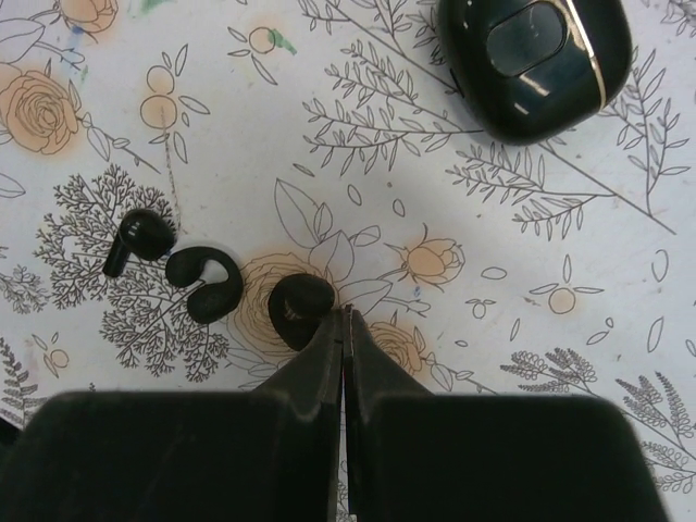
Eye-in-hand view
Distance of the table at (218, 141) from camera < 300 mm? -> Yes.
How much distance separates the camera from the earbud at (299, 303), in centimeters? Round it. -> 15 cm.
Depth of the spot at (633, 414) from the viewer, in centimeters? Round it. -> 15 cm.
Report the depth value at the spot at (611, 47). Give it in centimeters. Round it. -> 11 cm.
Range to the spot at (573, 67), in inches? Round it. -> 4 in.
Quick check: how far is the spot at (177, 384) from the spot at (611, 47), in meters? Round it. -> 0.18 m.
